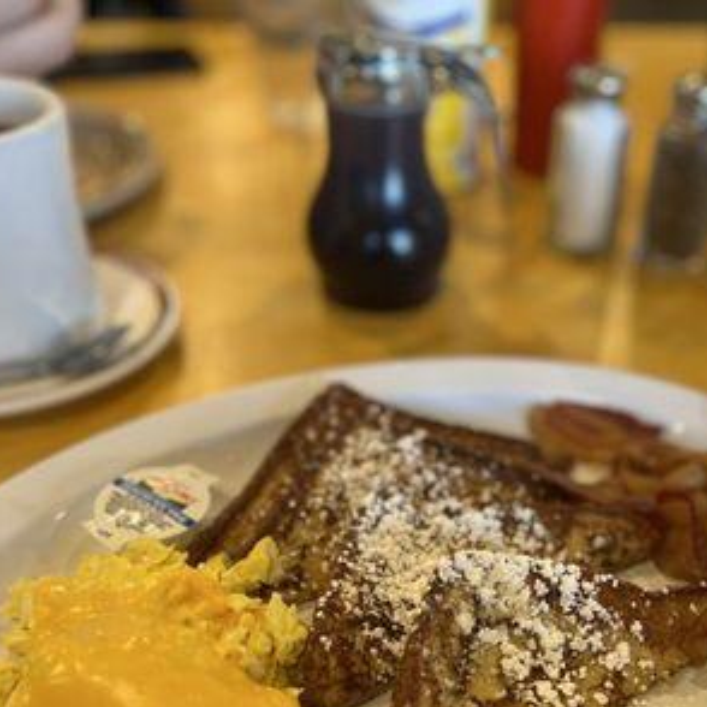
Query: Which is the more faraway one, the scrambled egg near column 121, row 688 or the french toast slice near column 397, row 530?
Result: The french toast slice sits farther back.
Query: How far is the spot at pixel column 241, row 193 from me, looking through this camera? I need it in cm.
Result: About 66.2 cm.
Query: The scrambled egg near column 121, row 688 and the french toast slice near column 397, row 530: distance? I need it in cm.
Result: Best guess: 10.3 cm.
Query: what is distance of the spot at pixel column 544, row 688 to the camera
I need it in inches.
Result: 15.1 in, roughly.
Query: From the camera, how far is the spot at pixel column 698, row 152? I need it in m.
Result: 0.582 m or so.
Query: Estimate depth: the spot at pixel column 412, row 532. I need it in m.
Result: It's roughly 0.425 m from the lens.
